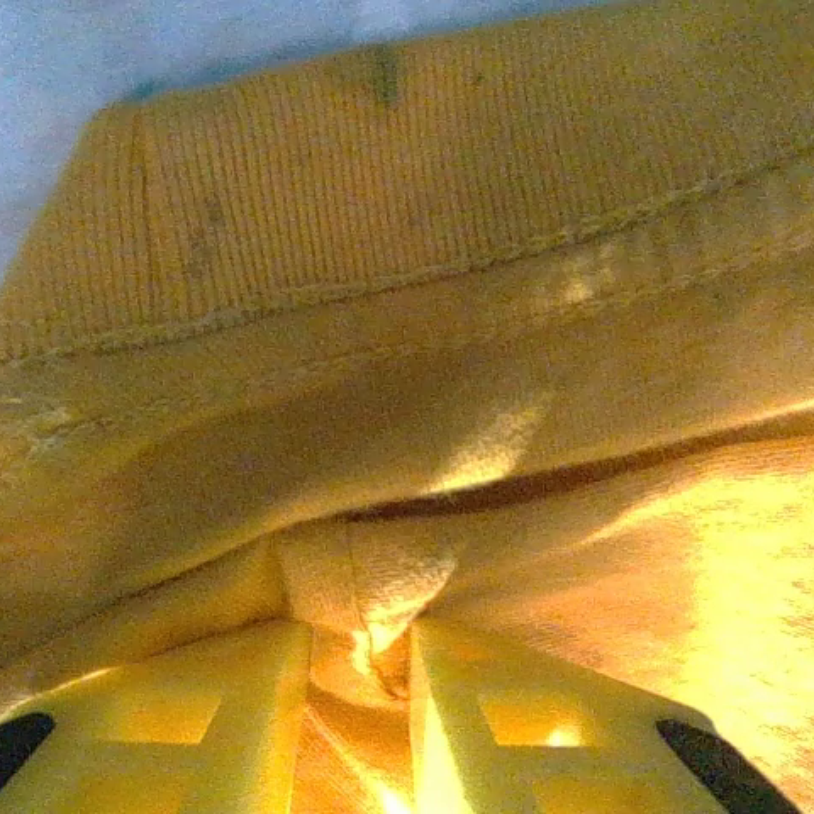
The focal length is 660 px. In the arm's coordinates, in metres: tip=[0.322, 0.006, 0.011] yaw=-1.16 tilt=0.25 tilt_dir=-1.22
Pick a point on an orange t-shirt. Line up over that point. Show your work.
Orange t-shirt: pixel (368, 568)
Spot straight below the gripper: (351, 648)
Gap right in the picture ≈ 0.002 m
Gap up in the picture ≈ 0.017 m
Picture right, in the arm's axes = (cos(yaw), sin(yaw)) = (cos(-1.16), sin(-1.16)) = (0.399, -0.917)
Picture up, in the arm's axes = (-sin(yaw), cos(yaw)) = (0.917, 0.399)
Move = gap right · picture right + gap up · picture up = 0.002 · (0.399, -0.917) + 0.017 · (0.917, 0.399) = (0.016, 0.005) m
Target = tip + move = (0.322, 0.006) + (0.016, 0.005) = (0.338, 0.011) m
Length of the move = √(0.016² + 0.005²) = 0.017 m
Lined up before the move (within 0.02 m)? 0.017 < 0.02, so yes
